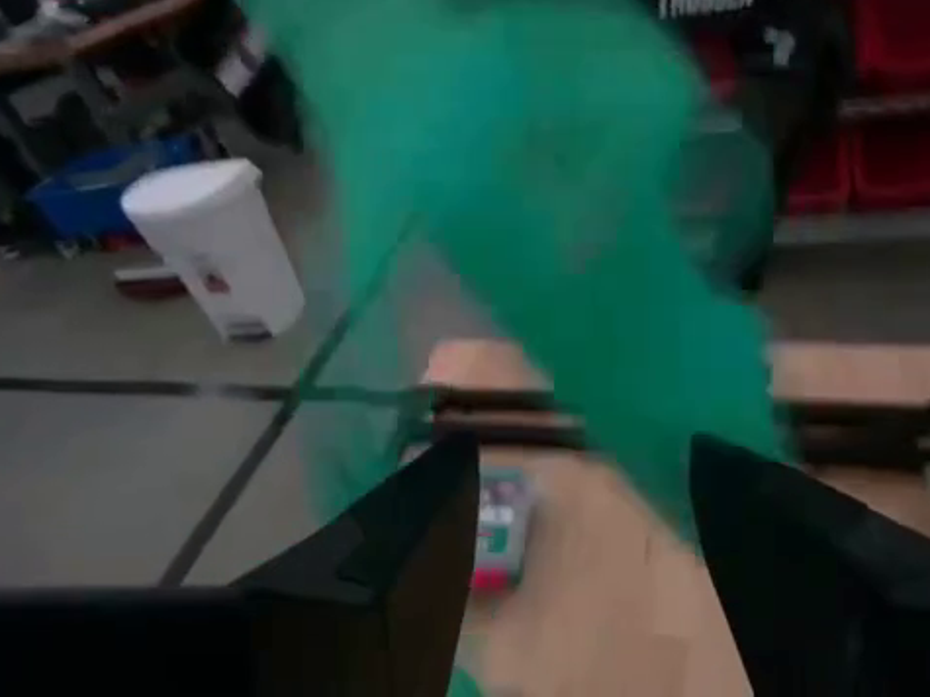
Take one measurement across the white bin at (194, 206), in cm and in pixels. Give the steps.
Physical size: about 64.3 cm
Opposite edges: (183, 168), (244, 337)
Size in pixels = sqrt((244 - 183)^2 + (337 - 168)^2) = 180 px
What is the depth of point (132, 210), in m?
2.089
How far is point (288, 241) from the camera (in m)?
3.022
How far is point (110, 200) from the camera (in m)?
2.652
